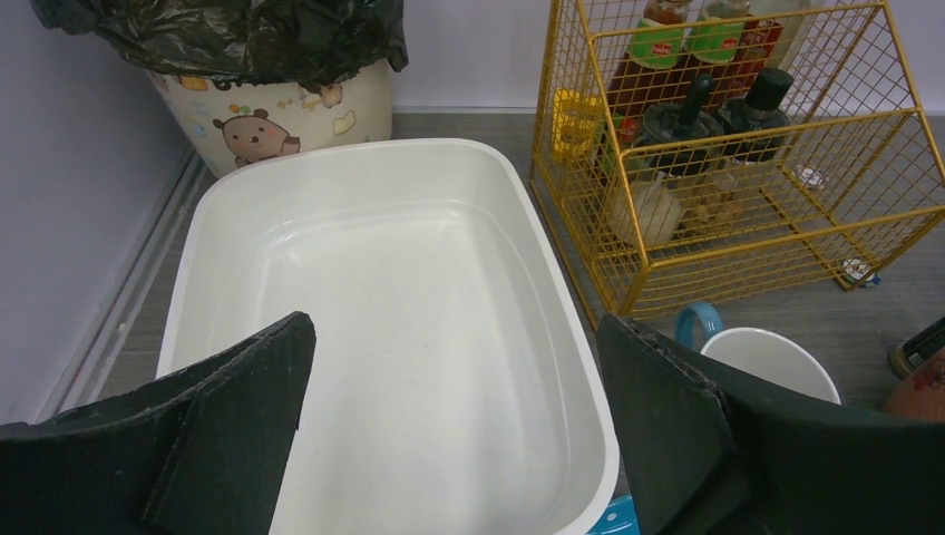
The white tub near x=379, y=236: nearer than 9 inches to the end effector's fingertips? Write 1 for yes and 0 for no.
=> 0
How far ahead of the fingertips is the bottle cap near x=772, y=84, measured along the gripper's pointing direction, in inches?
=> 9.6
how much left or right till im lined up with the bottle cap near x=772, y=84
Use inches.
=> 8.8 right
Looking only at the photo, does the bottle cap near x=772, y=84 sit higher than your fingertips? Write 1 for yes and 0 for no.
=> 1
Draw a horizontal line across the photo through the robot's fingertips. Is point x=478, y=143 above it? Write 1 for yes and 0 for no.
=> 1
